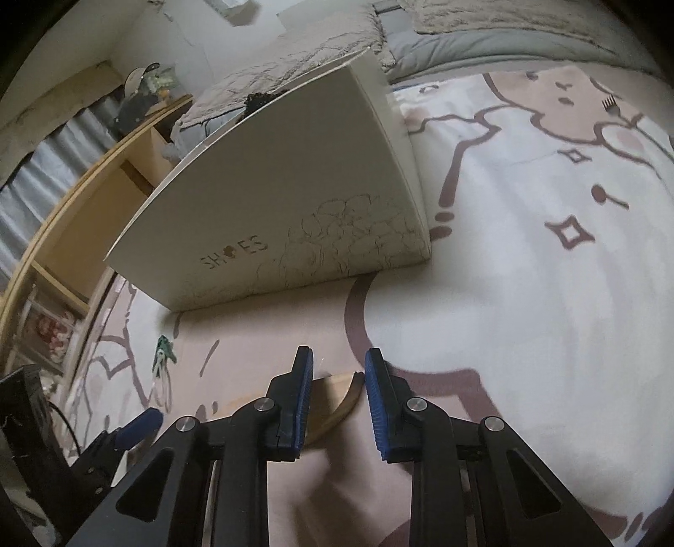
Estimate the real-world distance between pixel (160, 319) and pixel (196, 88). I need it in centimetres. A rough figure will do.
The distance is about 121cm.
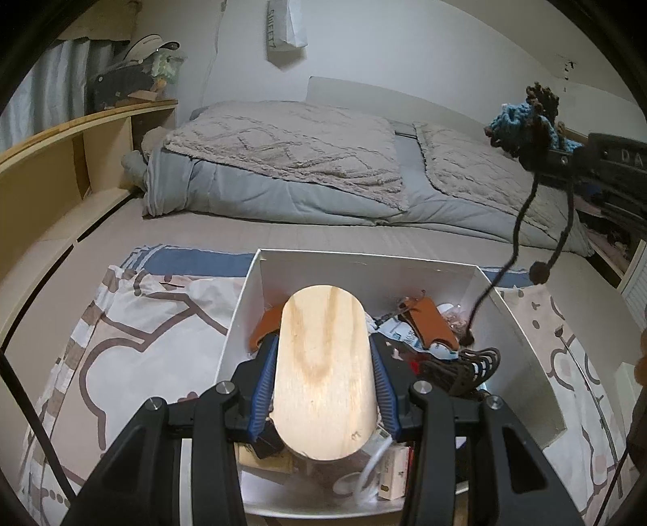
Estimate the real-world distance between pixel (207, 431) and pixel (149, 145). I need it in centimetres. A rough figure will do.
The distance is about 78cm.
